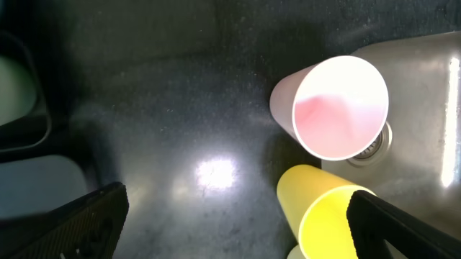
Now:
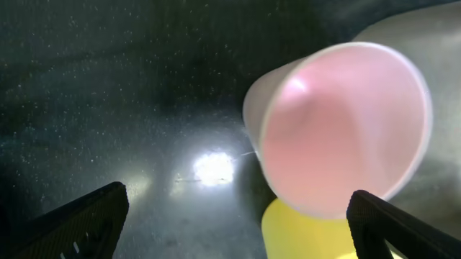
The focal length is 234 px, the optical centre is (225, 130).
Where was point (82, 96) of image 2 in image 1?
[162, 83]
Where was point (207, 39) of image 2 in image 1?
[249, 51]
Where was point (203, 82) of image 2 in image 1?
[244, 80]
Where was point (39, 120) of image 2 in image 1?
[131, 98]
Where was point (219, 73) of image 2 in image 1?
[255, 74]
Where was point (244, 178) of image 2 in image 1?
[267, 152]
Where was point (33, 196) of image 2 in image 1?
[118, 153]
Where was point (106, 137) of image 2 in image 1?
[174, 113]
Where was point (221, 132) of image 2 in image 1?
[253, 116]
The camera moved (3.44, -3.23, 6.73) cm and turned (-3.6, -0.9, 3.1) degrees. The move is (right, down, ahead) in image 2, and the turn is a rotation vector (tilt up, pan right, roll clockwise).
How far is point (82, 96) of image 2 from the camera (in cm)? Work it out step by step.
Match in image 1: (162, 83)
Lens distortion: small
Without the rotation = (162, 83) rotated by (3.6, 0.9, -3.1) degrees = (162, 71)
Parallax in x = 162 - 82 = 80 px
Pixels from centre = 162 - 225 = -63 px
Depth = (focal length · move right - pixels from centre · move ahead) / parallax = (234 · 3.44 - (-63) · 6.73) / 80 = (804.96 - (-423.99)) / 80 = 1228.95 / 80 = 15.4 cm
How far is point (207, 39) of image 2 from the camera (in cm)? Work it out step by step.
Match in image 1: (249, 51)
Lens distortion: small
Without the rotation = (249, 51) rotated by (3.6, 0.9, -3.1) degrees = (249, 33)
Parallax in x = 249 - 207 = 42 px
Pixels from centre = 249 - 225 = 24 px
Depth = (focal length · move right - pixels from centre · move ahead) / parallax = (234 · 3.44 - 24 · 6.73) / 42 = (804.96 - 161.52) / 42 = 643.44 / 42 = 15.3 cm
